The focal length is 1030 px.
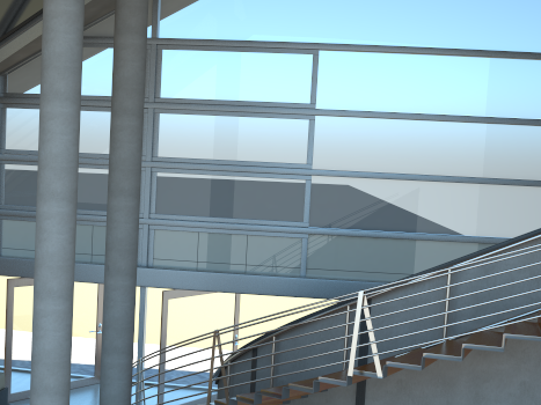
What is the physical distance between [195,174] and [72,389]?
441 centimetres

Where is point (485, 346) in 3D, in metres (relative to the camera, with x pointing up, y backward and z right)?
(-1.28, -9.19, 1.91)

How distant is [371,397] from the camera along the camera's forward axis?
1086cm

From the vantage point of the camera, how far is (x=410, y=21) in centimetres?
1552

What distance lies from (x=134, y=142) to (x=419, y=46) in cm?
555

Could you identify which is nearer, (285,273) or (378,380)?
(378,380)

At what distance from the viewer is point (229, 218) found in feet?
51.4

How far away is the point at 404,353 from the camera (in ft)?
34.6

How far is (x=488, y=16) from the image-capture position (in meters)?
15.6

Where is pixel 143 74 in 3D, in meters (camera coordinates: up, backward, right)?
(1.46, -11.83, -1.46)

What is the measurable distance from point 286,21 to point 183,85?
71.3 inches

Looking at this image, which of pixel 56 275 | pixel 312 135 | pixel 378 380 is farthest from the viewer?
pixel 312 135

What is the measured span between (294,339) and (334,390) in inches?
30.7

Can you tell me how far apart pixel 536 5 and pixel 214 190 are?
546cm

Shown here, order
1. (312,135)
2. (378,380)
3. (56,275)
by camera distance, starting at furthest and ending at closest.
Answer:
(312,135) > (378,380) > (56,275)

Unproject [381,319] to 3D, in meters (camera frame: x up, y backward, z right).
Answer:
(-1.24, -10.81, 1.16)

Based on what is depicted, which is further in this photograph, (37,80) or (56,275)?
(37,80)

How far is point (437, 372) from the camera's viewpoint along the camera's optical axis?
34.5 feet

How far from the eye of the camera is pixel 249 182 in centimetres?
1566

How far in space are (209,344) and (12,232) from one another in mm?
3645

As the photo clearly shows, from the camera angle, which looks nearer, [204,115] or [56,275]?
[56,275]

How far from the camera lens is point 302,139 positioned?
51.1 ft

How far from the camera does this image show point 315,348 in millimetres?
11335
